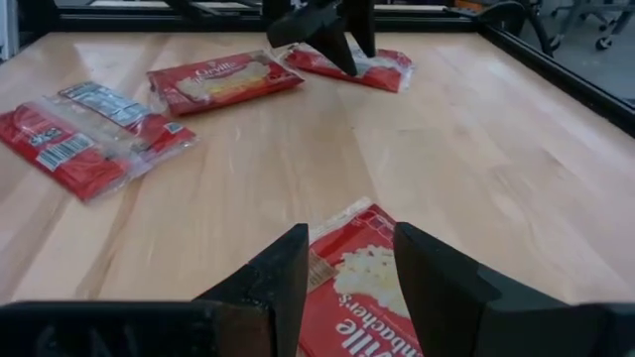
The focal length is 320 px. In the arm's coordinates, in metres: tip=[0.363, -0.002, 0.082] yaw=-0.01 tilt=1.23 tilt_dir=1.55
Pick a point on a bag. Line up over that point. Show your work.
Bag: at (362, 273)
Spot straight below the gripper: (336, 336)
Offset right in the picture ≈ 0.017 m
Offset up in the picture ≈ 0.038 m
Picture right, in the arm's axes = (cos(yaw), sin(yaw)) = (cos(-0.01), sin(-0.01)) = (1.000, -0.010)
Picture up, in the arm's axes = (-sin(yaw), cos(yaw)) = (0.010, 1.000)
Move = offset right × picture right + offset up × picture up = 0.017 × (1.000, -0.010) + 0.038 × (0.010, 1.000) = (0.017, 0.038) m
Target = tip + move = (0.363, -0.002) + (0.017, 0.038) = (0.380, 0.036) m
Distance to move = √(0.017² + 0.038²) = 0.042 m
Lined up already (within 0.02 m)? 0.042 ≥ 0.02, so no
